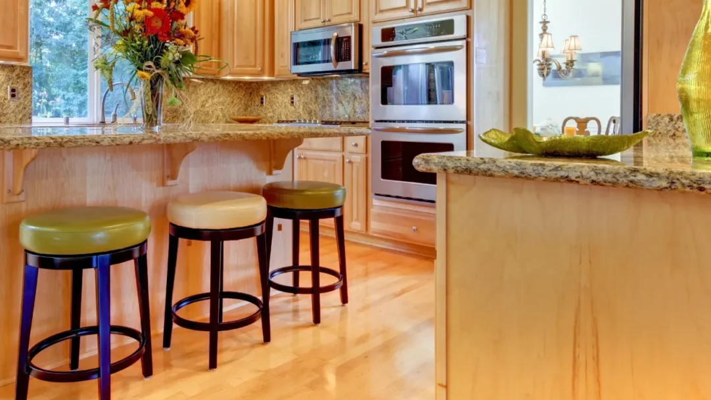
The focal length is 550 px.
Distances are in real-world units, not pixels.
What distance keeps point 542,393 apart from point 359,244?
357 centimetres

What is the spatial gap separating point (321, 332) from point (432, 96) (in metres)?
1.99

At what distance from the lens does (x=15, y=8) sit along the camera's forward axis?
12.7 feet

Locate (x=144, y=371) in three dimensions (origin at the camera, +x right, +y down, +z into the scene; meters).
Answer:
(-0.80, 0.65, 2.05)

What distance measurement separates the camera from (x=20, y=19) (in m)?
3.90

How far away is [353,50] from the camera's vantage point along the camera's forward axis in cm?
437

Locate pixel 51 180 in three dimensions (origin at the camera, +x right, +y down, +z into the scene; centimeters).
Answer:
(-115, -7, 204)

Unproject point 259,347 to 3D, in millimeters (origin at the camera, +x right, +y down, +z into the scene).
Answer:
(-417, 637, 2358)

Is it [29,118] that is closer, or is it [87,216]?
[87,216]

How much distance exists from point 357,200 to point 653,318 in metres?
3.60

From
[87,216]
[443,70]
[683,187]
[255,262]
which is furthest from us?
[443,70]

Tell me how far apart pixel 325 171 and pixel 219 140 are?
256 centimetres

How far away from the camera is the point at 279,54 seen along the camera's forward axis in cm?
505

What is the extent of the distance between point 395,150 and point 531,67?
47.0 inches

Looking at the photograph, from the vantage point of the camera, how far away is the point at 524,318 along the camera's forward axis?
951 millimetres

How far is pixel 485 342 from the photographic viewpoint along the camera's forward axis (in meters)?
1.00

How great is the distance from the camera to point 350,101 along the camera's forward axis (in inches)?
195

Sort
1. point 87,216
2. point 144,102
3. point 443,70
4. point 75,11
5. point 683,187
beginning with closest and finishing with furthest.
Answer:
point 683,187
point 87,216
point 144,102
point 443,70
point 75,11

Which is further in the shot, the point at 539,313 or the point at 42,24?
the point at 42,24

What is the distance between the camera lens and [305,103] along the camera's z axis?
17.3 ft

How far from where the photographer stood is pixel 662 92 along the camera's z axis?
2.27 m

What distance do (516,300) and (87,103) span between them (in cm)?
466

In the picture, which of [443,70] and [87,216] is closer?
[87,216]
